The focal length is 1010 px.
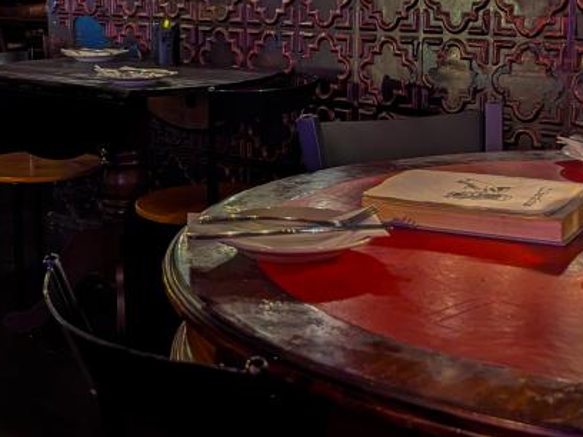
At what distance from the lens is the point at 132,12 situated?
453 centimetres

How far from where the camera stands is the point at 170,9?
14.2 feet

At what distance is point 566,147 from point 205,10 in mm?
2497

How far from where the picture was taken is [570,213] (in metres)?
1.41

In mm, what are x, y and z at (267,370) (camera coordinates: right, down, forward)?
(-23, 144, 976)

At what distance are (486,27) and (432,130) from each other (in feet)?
3.26

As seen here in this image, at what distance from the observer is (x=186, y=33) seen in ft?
14.1

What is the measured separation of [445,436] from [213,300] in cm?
38

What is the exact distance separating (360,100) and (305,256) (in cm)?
244

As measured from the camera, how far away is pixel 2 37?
902cm

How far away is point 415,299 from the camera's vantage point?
1175mm

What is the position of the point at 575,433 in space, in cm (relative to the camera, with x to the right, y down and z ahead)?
(23, 17, 83)

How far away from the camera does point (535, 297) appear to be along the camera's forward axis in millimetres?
1179

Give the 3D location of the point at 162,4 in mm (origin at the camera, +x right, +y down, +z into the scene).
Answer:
(-571, -944, 4378)

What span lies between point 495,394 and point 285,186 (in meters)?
0.92

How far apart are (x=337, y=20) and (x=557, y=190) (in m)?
2.31

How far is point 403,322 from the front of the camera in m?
1.10

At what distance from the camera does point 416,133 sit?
7.92 ft
